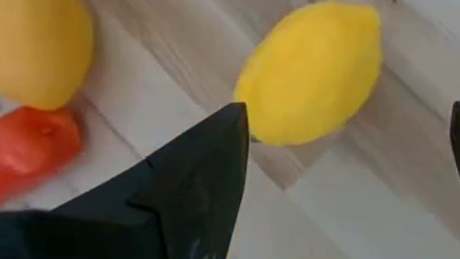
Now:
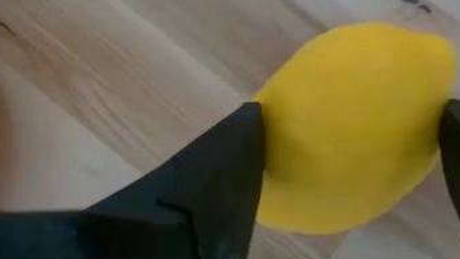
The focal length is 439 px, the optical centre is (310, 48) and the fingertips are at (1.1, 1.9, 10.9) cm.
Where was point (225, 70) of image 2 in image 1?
[248, 27]
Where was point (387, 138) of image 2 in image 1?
[335, 86]
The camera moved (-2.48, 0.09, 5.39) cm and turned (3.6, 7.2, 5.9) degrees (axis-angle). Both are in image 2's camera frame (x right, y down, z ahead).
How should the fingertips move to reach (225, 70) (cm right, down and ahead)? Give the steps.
Same point in image 1: (248, 27)
Lens distortion: small
Without the rotation = (248, 27) rotated by (-3.6, -7.2, -5.9) degrees = (190, 64)
Parallax in x = 190 - 225 = -35 px
Pixels from centre = 190 - 310 = -120 px
Depth = (focal length * move right - pixels from centre * move ahead) / parallax = (439 * (-2.48) - (-120) * 5.39) / (-35) = (-1088.72 - (-646.8)) / (-35) = -441.92 / (-35) = 12.6 cm
Right of the camera = (x - centre x) * depth / focal length = (225 - 310) * 12.6 / 439 = -2.4 cm
Down from the camera = (y - centre y) * depth / focal length = (70 - 48) * 12.6 / 439 = 0.6 cm
From the fingertips = (right, down, depth) - fingertips = (-2.4, 0.6, 12.6) - (1.1, 1.9, 10.9) = (-3.5, -1.3, 1.7) cm
Would closing now pinch that exact spot? no
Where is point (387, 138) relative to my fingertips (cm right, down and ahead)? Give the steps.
Same point in image 1: (335, 86)
Lens distortion: small
Without the rotation = (335, 86) rotated by (-3.6, -7.2, -5.9) degrees = (285, 114)
Parallax in x = 285 - 387 = -102 px
Pixels from centre = 285 - 310 = -25 px
Depth = (focal length * move right - pixels from centre * move ahead) / parallax = (439 * (-2.48) - (-25) * 5.39) / (-102) = (-1088.72 - (-134.75)) / (-102) = -953.97 / (-102) = 9.4 cm
Right of the camera = (x - centre x) * depth / focal length = (387 - 310) * 9.4 / 439 = 1.6 cm
Down from the camera = (y - centre y) * depth / focal length = (138 - 48) * 9.4 / 439 = 1.9 cm
From the fingertips = (right, down, depth) - fingertips = (1.6, 1.9, 9.4) - (1.1, 1.9, 10.9) = (0.5, 0.0, -1.5) cm
Would closing now pinch that exact spot? yes
